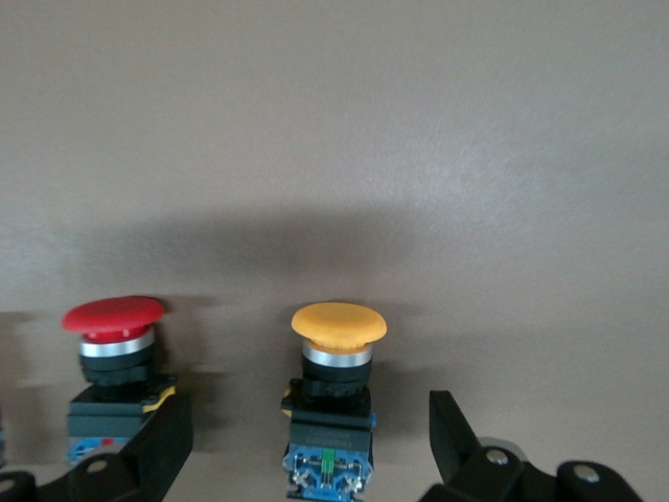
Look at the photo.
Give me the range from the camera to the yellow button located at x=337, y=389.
About 165 mm.
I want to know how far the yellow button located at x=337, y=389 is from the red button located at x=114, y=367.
94 mm or so.
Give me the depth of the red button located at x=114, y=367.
Maybe 169 mm.
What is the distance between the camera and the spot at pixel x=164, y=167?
187 mm from the camera.
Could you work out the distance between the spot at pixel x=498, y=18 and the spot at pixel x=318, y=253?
Roughly 129 mm.
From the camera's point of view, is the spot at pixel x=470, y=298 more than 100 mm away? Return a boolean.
True
